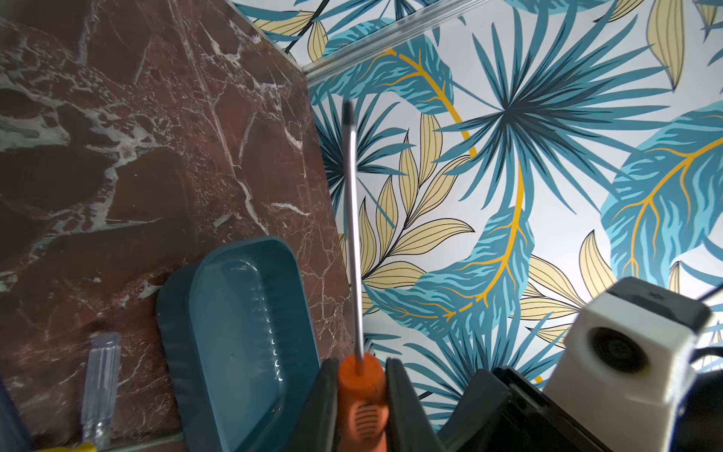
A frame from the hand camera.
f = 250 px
From where the picture was taken, the point at column 556, row 187 is about 22.3 inches away.
From where the picture was taken, the point at column 273, row 224 is about 17.0 inches away.
From where the picture was taken, the point at column 591, row 150 is about 21.3 inches away.
From where the picture was taken, the point at column 414, row 43 is about 25.3 inches away.
From where the picture was taken, the point at column 189, row 192 is about 11.7 inches away.
From where the picture was taken, the point at column 106, row 344 is about 7.6 inches away.
In camera coordinates, the point at column 401, row 44 has a depth of 25.6 inches.
The point at column 401, row 44 lies at a distance from the point at column 414, row 43 of about 1.3 inches.
